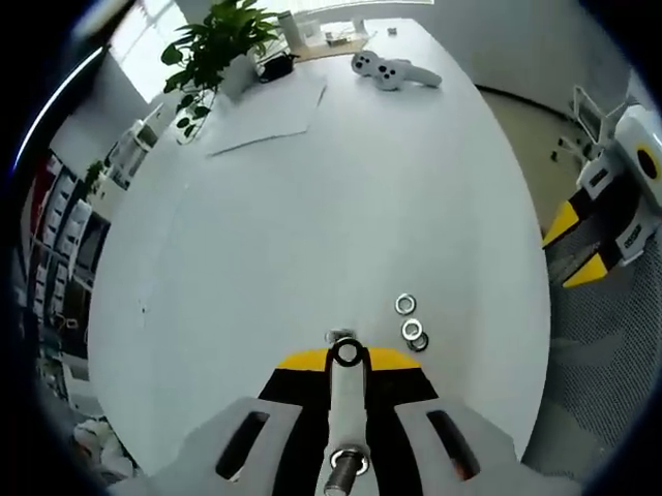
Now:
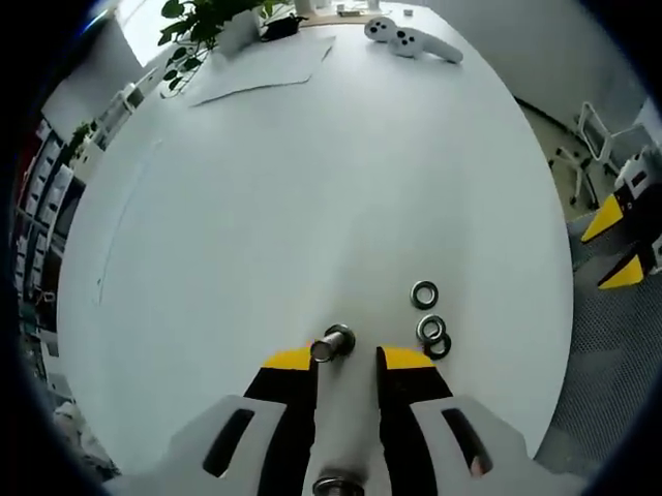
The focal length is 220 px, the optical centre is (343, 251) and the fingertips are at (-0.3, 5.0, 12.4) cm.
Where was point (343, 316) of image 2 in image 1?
[347, 325]
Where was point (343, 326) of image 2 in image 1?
[347, 331]
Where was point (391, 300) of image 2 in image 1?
[381, 310]
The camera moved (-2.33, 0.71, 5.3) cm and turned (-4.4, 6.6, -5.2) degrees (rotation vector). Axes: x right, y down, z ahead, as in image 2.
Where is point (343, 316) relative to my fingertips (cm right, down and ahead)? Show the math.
Match in image 1: (347, 325)
Lens distortion: small
With the camera's turn undone = (347, 325) rotated by (4.4, -6.6, 5.2) degrees = (316, 306)
Parallax in x = 316 - 343 = -27 px
Pixels from centre = 316 - 343 = -27 px
Depth = (focal length * move right - pixels from centre * move ahead) / parallax = (220 * (-2.33) - (-27) * 5.3) / (-27) = (-512.6 - (-143.1)) / (-27) = -369.5 / (-27) = 13.7 cm
Right of the camera: about 0.0 cm
Down from the camera: about 4.2 cm
From the fingertips = (right, down, depth) - fingertips = (0.0, 4.2, 13.7) - (-0.3, 5.0, 12.4) = (0.3, -0.8, 1.3) cm
Would closing now pinch that exact spot? maybe
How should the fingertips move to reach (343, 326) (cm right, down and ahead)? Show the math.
Match in image 1: (347, 331)
Lens distortion: small
With the camera's turn undone = (347, 331) rotated by (4.4, -6.6, 5.2) degrees = (315, 312)
Parallax in x = 315 - 343 = -28 px
Pixels from centre = 315 - 343 = -28 px
Depth = (focal length * move right - pixels from centre * move ahead) / parallax = (220 * (-2.33) - (-28) * 5.3) / (-28) = (-512.6 - (-148.4)) / (-28) = -364.2 / (-28) = 13.0 cm
Right of the camera: about 0.0 cm
Down from the camera: about 4.6 cm
From the fingertips = (right, down, depth) - fingertips = (0.0, 4.6, 13.0) - (-0.3, 5.0, 12.4) = (0.3, -0.4, 0.6) cm
Would closing now pinch that exact spot? maybe
